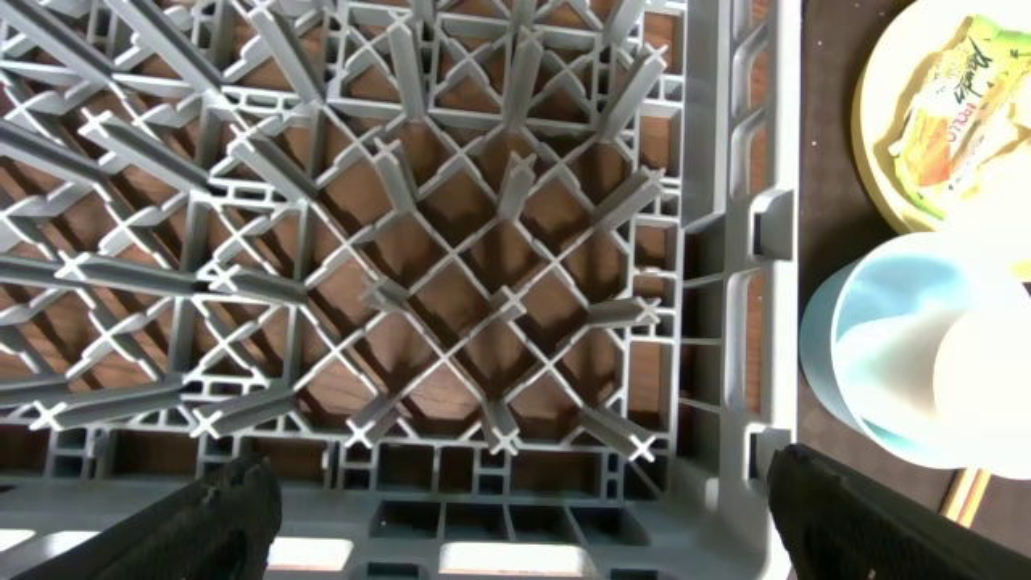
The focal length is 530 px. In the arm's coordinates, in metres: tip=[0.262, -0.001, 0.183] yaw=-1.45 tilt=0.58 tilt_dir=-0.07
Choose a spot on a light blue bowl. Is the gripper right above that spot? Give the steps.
Light blue bowl: at (922, 274)
Where the gripper would land: (473, 395)
Error right in the image ≈ 0.249 m
Error up in the image ≈ 0.067 m
Image right, in the arm's axes = (cos(yaw), sin(yaw)) = (cos(-1.45), sin(-1.45)) = (0.121, -0.993)
Image up, in the arm's axes = (-sin(yaw), cos(yaw)) = (0.993, 0.121)
Move = error right × image right + error up × image up = 0.249 × (0.121, -0.993) + 0.067 × (0.993, 0.121) = (0.097, -0.239) m
Goal = tip + move = (0.262, -0.001) + (0.097, -0.239) = (0.359, -0.240) m
Distance to move = √(0.097² + (-0.239)²) = 0.258 m
Lined up (within 0.02 m)? 0.258 ≥ 0.02, so no
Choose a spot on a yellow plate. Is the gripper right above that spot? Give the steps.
Yellow plate: at (925, 31)
Where the gripper would land: (473, 395)
Error right in the image ≈ 0.271 m
Error up in the image ≈ 0.219 m
Image right, in the arm's axes = (cos(yaw), sin(yaw)) = (cos(-1.45), sin(-1.45)) = (0.121, -0.993)
Image up, in the arm's axes = (-sin(yaw), cos(yaw)) = (0.993, 0.121)
Move = error right × image right + error up × image up = 0.271 × (0.121, -0.993) + 0.219 × (0.993, 0.121) = (0.250, -0.243) m
Goal = tip + move = (0.262, -0.001) + (0.250, -0.243) = (0.512, -0.244) m
Distance to move = √(0.250² + (-0.243)²) = 0.349 m
Lined up (within 0.02 m)? 0.349 ≥ 0.02, so no
